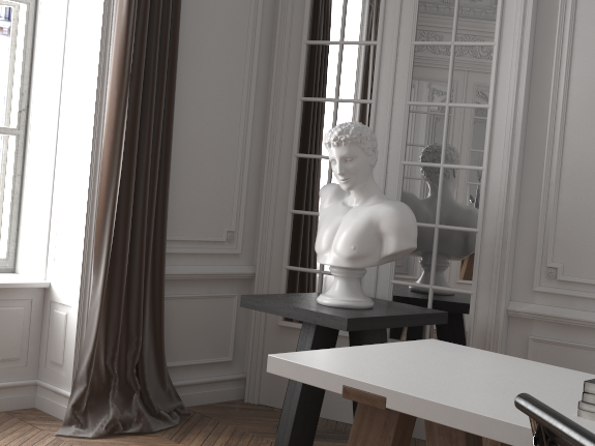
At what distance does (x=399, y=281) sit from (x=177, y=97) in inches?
63.3

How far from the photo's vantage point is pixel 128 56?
4750 millimetres

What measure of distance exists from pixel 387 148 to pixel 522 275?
1.03 m

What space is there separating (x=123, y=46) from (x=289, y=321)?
1840 mm

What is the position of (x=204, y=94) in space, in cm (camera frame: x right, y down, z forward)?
(-53, -73, 527)

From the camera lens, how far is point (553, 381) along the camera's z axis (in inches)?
119

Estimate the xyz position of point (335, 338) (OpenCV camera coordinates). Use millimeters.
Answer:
(193, 578, 4569)

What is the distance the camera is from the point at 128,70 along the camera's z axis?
15.6ft

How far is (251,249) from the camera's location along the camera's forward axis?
5.62m

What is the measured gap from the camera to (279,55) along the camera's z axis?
5.47 meters

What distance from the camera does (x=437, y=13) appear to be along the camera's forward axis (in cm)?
497

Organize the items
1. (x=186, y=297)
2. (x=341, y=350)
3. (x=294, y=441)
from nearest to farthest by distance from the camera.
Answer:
(x=341, y=350) → (x=294, y=441) → (x=186, y=297)

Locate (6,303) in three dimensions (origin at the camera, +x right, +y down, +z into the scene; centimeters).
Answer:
(-153, 42, 496)

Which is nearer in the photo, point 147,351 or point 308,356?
point 308,356

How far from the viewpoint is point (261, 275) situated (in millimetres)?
5518

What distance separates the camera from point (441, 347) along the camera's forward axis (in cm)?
354

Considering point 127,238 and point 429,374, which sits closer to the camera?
point 429,374

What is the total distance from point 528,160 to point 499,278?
64 centimetres

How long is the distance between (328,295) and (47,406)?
5.50ft

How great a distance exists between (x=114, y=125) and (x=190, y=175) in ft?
2.10

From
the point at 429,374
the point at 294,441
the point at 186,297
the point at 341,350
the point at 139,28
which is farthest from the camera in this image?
the point at 186,297

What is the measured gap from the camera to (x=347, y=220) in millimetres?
4501
